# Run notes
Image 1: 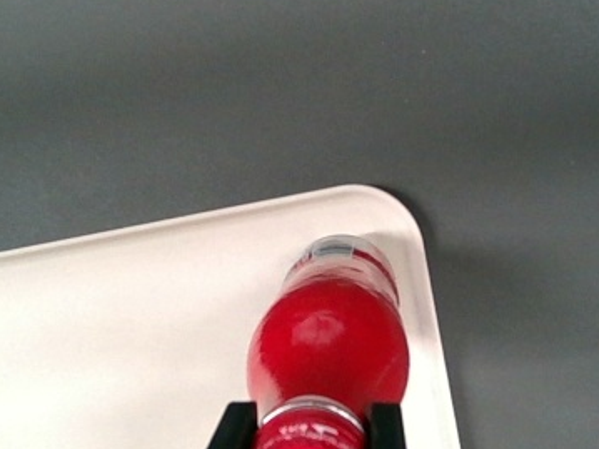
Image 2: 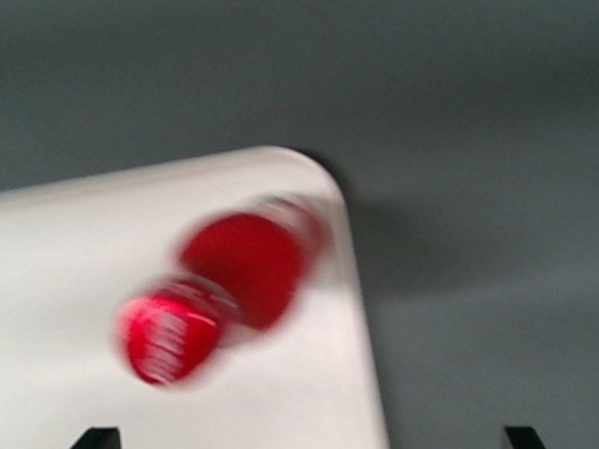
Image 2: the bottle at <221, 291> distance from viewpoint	226 millimeters
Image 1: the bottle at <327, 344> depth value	166 millimeters
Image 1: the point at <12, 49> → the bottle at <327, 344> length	272 millimeters
